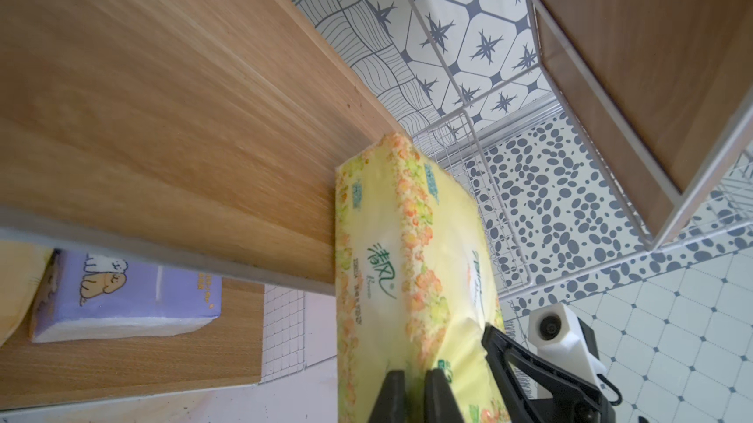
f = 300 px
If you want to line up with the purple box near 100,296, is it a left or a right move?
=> Left
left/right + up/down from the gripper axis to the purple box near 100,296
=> Left 0.210 m, down 0.044 m
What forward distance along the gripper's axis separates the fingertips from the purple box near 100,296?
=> 0.092 m
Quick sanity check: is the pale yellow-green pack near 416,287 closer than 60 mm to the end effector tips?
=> Yep
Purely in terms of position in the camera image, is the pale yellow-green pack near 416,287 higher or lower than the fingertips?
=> Higher
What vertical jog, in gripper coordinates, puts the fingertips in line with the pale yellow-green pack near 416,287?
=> Up 0.021 m
